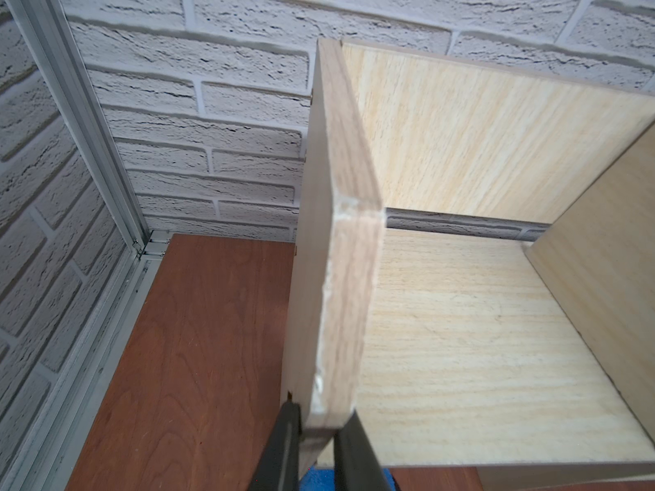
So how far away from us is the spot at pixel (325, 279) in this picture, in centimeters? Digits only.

6.1

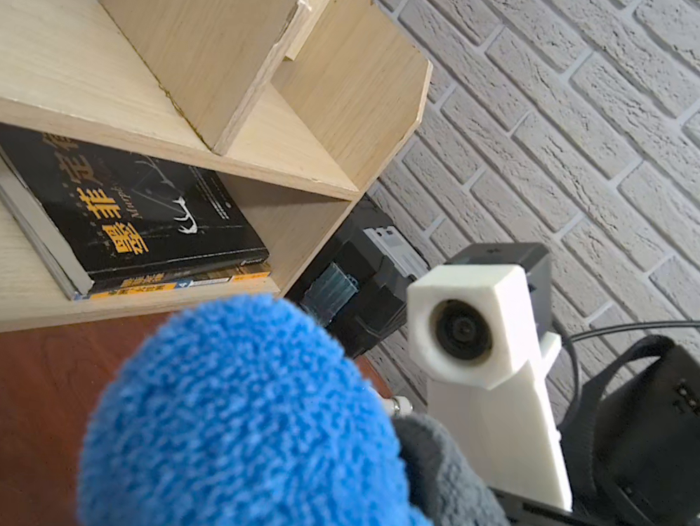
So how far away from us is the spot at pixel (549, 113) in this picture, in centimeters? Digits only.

70.0

